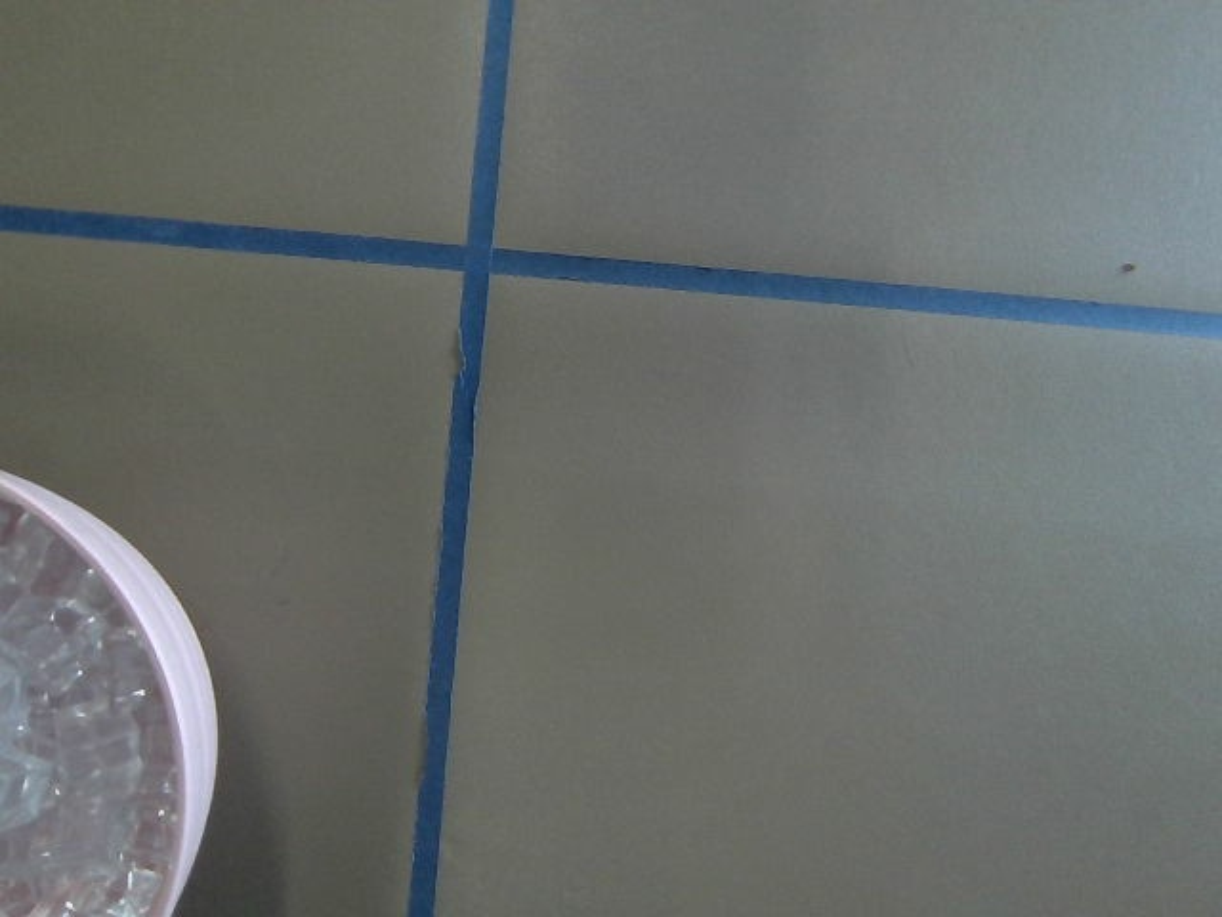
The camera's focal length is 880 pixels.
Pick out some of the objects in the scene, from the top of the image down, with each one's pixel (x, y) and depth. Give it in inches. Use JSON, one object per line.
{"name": "clear ice cube", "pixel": [10, 514], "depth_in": 11.1}
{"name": "clear ice cube", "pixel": [60, 570], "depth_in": 11.0}
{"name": "clear ice cube", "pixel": [10, 591], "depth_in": 11.1}
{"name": "pink bowl", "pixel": [176, 652], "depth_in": 10.2}
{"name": "clear ice cube", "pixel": [134, 681], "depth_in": 11.1}
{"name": "clear ice cube", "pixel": [88, 696], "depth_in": 11.1}
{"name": "clear ice cube", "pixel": [14, 705], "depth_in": 11.1}
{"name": "clear ice cube", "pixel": [98, 757], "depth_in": 11.2}
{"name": "clear ice cube", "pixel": [25, 780], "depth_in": 11.1}
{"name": "clear ice cube", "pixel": [84, 837], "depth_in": 11.3}

